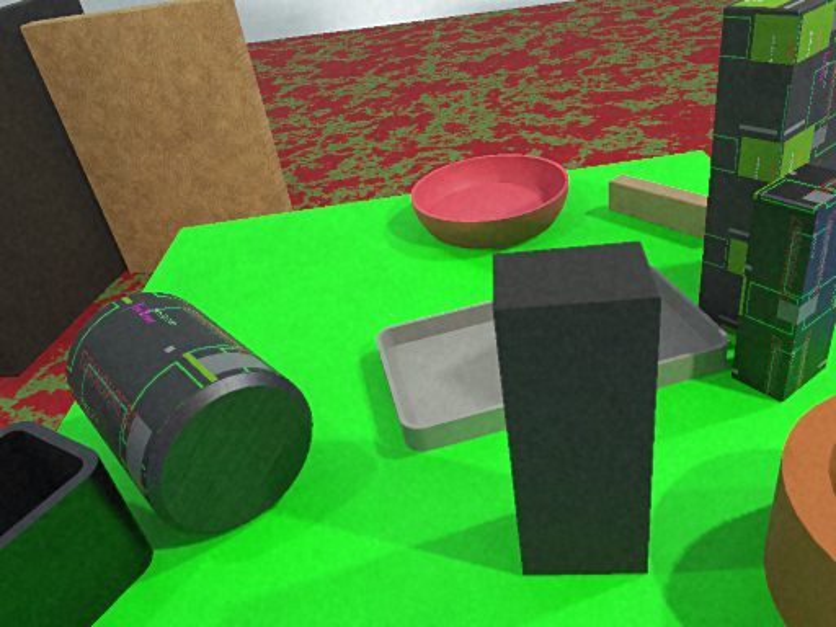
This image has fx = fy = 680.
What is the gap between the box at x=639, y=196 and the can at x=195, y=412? about 0.277 m
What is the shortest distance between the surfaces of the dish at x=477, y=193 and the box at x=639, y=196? about 0.027 m
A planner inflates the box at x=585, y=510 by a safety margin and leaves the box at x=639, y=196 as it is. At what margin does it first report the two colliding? about 0.219 m
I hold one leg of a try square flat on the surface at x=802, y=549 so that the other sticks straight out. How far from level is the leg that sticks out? about 0°
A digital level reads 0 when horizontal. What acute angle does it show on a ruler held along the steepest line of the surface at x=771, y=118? about 90°
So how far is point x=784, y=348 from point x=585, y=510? about 0.129 m
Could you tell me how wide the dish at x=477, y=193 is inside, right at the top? about 0.109 m
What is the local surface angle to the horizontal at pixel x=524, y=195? about 0°
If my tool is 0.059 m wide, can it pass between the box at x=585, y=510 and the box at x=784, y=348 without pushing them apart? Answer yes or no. yes
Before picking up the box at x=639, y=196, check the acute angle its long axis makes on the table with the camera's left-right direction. about 52°
